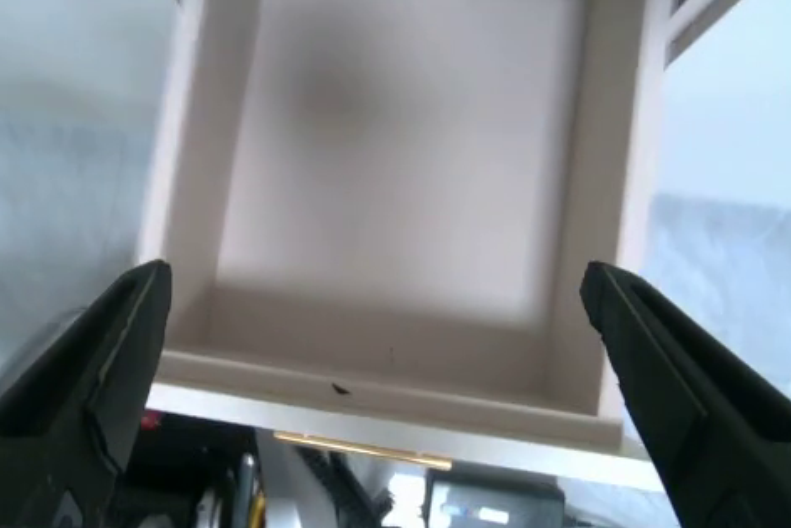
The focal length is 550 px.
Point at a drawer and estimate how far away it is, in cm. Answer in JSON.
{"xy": [403, 162], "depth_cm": 53.5}
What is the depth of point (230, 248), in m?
0.539
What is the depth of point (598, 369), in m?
0.394
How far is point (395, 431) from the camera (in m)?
0.343
